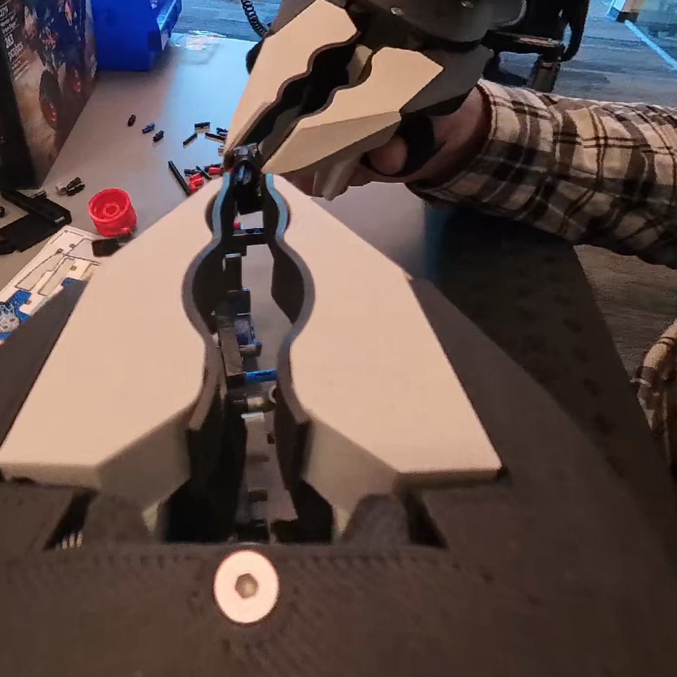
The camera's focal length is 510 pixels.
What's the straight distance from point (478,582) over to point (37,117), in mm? 431 millimetres
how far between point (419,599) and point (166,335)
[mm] 49 millimetres
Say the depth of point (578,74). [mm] 2819 millimetres
